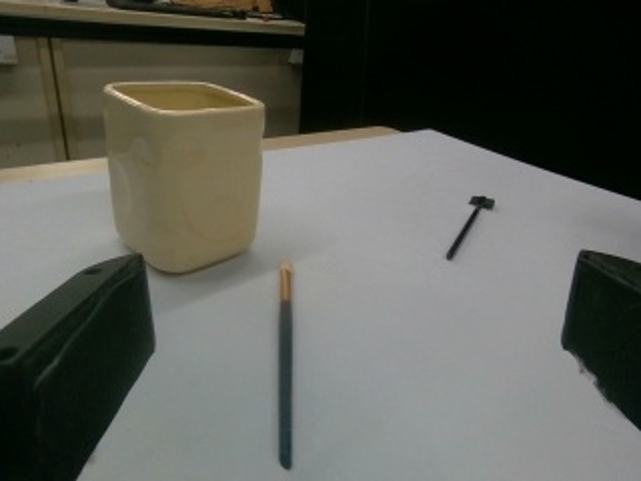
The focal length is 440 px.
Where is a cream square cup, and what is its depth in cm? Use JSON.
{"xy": [185, 171], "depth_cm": 25.4}
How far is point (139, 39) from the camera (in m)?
1.042
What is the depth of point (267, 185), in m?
0.450
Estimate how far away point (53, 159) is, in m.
1.382
